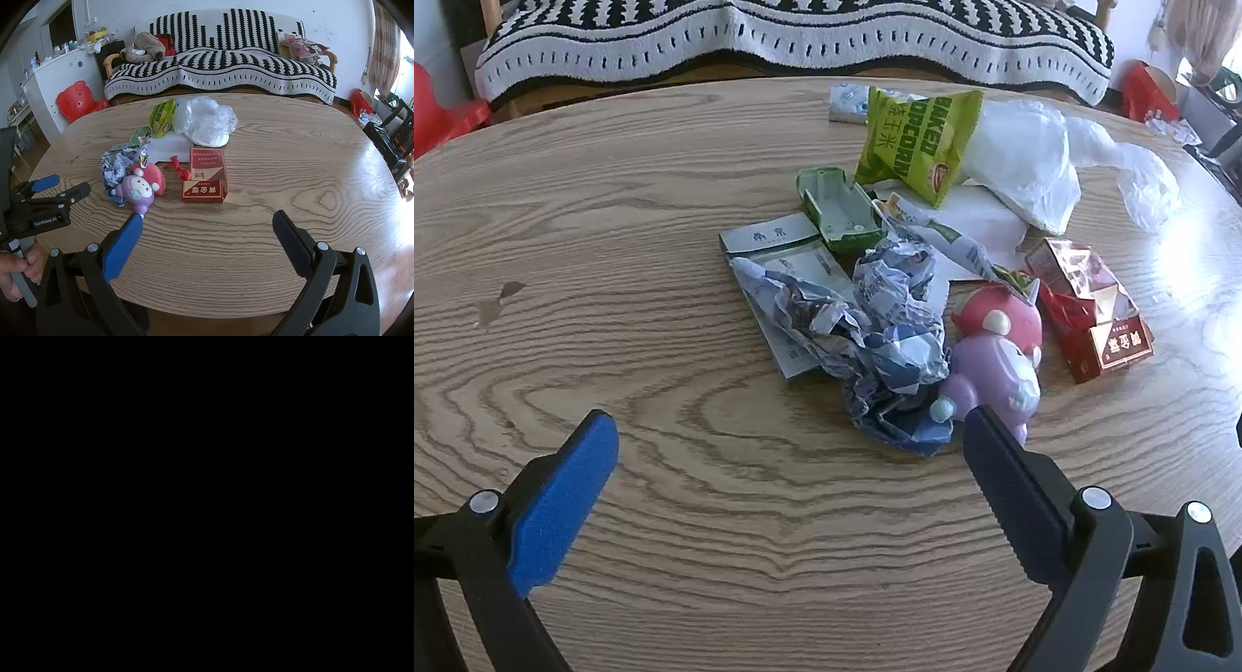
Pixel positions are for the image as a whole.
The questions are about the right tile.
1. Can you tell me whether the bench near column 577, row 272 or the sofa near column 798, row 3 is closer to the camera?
The bench sits closer.
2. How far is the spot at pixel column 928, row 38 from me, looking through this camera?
Maybe 29.5in.
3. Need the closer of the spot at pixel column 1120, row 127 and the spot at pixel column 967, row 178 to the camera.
The spot at pixel column 967, row 178 is closest.
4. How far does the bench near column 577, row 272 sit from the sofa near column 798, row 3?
Around 30.6in.
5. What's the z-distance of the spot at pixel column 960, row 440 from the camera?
Maybe 7.5in.
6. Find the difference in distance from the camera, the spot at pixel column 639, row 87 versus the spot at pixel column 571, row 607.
Close to 23.7in.
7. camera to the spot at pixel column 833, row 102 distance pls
Roughly 13.1in from the viewpoint.
